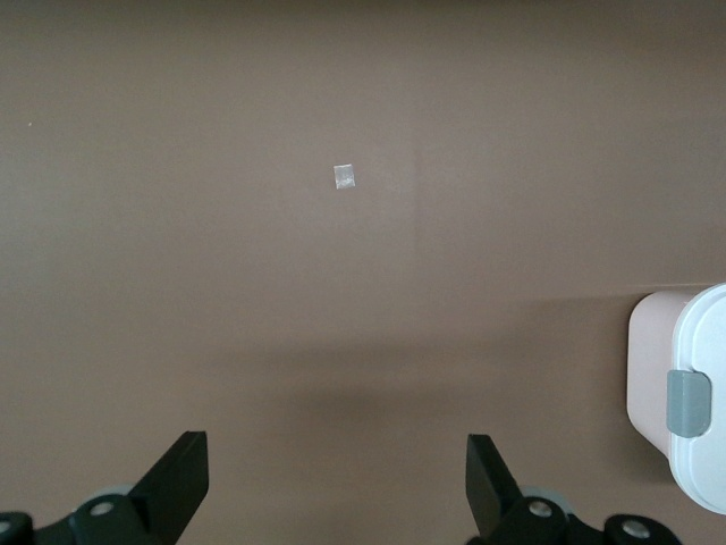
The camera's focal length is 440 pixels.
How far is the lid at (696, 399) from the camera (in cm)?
43.4
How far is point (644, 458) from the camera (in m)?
0.554
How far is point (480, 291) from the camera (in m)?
0.537
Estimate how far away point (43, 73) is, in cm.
52.4
